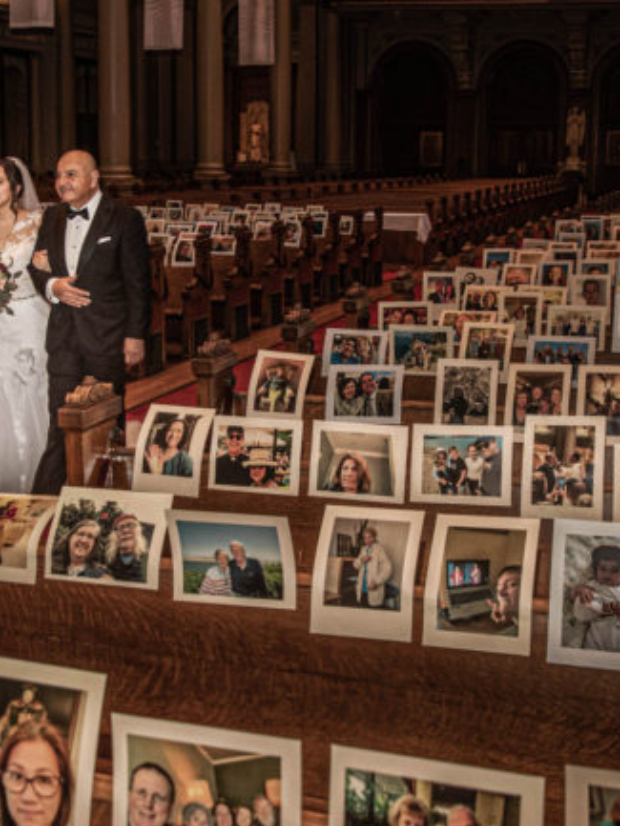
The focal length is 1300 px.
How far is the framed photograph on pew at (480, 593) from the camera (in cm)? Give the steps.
Endpoints: (480, 515), (480, 652)
True size ~ 30.8 cm
Apparent size = 652 - 515 = 137 px
Distance from the camera = focal length * true size / apparent size = 1300 * 30.8 / 137 = 292.3 cm
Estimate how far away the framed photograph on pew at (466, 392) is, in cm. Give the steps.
Endpoints: (466, 359), (466, 424)
True size ~ 25.7 cm
Apparent size = 424 - 359 = 65 px
Distance from the camera = focal length * true size / apparent size = 1300 * 25.7 / 65 = 514.0 cm
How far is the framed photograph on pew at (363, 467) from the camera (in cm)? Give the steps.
Endpoints: (310, 461), (407, 461)
True size ~ 29.2 cm
Apparent size = 407 - 310 = 97 px
Distance from the camera = focal length * true size / apparent size = 1300 * 29.2 / 97 = 391.3 cm
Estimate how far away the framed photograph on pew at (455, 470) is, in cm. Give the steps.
Endpoints: (410, 465), (512, 465)
True size ~ 30.1 cm
Apparent size = 512 - 410 = 102 px
Distance from the camera = focal length * true size / apparent size = 1300 * 30.1 / 102 = 383.6 cm
